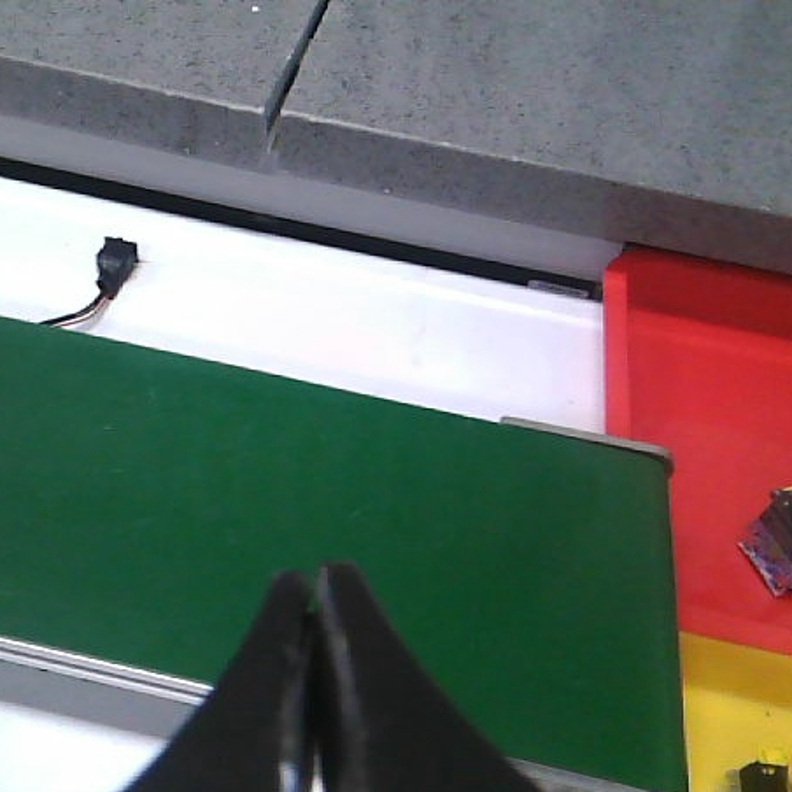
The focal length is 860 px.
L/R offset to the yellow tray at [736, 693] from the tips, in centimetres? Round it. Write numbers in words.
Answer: Right by nineteen centimetres.
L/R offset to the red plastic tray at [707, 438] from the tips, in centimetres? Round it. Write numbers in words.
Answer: Right by twenty-two centimetres.
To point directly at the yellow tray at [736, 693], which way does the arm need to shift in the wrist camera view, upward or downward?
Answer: Down.
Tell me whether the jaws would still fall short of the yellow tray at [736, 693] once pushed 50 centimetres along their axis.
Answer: No.
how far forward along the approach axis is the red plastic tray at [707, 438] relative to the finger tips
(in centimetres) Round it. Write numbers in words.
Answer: Thirty-five centimetres.
